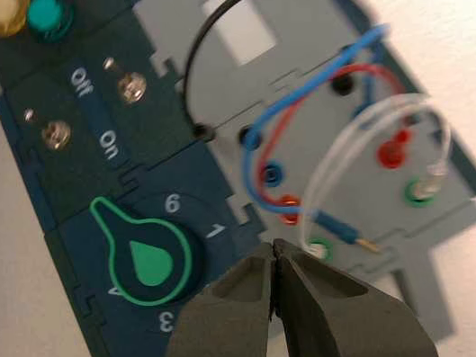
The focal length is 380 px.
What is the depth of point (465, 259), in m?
0.25
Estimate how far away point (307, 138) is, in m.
0.20
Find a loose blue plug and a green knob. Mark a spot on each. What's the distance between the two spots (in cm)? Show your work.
Loose blue plug: pixel (341, 226), depth ≈ 17.3 cm
Green knob: pixel (146, 261), depth ≈ 17.9 cm
Difference across the image ≈ 9.1 cm
Depth difference = 17.9 − 17.3 = 0.6 cm
Total distance = √(difference across the image² + depth difference²) = √(9.1² + 0.6²) = 9.1 cm
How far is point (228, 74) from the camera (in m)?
0.21
